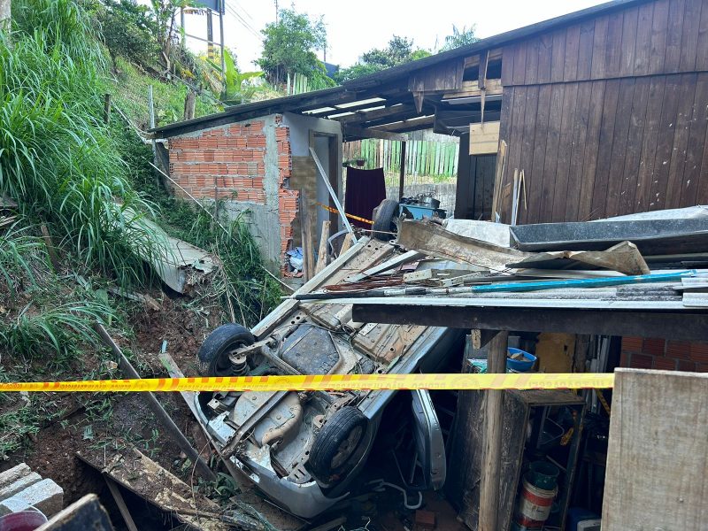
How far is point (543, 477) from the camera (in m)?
3.829
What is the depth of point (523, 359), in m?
4.340
